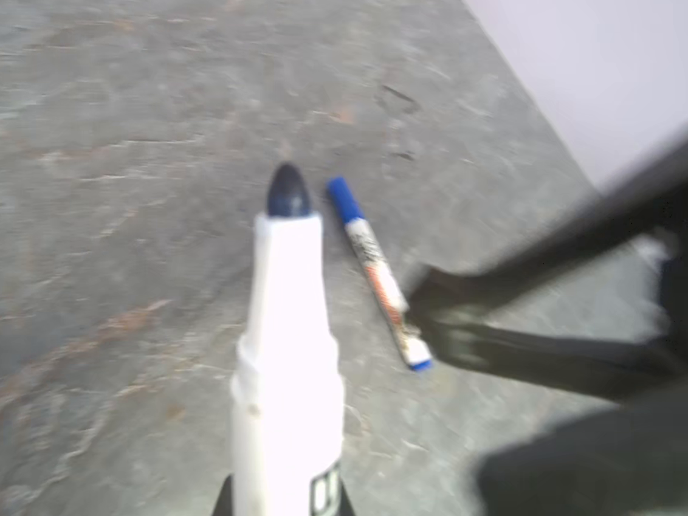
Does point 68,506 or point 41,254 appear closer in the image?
point 68,506

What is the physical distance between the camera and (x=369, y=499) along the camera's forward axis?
22.9cm

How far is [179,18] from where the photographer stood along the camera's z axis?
0.306 m

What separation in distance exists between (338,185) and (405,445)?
0.548ft

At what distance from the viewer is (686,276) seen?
0.110 m

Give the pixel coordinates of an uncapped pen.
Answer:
(284,349)

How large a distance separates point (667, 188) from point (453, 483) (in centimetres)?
21.6

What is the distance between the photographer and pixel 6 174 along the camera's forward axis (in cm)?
19.3

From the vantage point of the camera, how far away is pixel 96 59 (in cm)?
25.2

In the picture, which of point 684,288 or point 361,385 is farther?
point 361,385

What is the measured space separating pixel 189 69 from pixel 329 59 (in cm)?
13.8

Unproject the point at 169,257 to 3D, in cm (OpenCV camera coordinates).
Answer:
(-10.1, 0.0, 22.4)

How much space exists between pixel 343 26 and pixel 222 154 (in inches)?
8.56

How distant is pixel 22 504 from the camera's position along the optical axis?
0.483 feet

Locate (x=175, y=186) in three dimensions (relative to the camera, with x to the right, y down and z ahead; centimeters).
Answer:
(-10.6, -4.2, 24.4)

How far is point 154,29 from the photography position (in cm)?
28.8

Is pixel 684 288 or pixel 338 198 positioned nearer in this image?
pixel 684 288

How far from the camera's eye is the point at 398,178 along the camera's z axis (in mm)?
358
